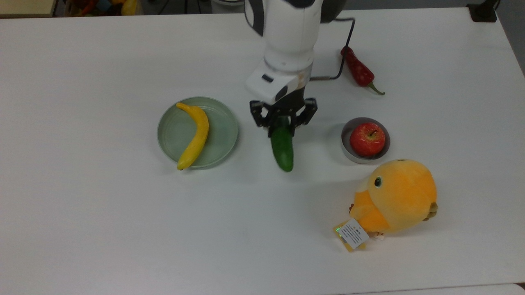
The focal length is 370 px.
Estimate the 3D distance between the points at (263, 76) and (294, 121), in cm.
17.5
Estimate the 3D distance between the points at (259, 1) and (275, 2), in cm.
6.4
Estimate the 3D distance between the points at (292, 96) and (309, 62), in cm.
7.9
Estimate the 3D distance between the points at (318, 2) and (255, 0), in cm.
11.3
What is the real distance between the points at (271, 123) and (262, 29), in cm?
22.1
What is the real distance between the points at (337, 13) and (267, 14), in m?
0.152
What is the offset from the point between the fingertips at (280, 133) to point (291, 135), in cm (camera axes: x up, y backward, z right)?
-0.4, 1.1, 2.5
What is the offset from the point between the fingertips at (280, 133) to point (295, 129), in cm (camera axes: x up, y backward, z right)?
0.7, 1.7, 3.4
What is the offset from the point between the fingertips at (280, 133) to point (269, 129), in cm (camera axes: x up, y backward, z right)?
0.7, 3.1, -2.5
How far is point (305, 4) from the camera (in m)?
0.525
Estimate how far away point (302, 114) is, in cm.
78.8
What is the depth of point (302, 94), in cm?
69.3
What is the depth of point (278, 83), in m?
0.618
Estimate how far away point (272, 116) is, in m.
0.749
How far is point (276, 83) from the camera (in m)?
0.618
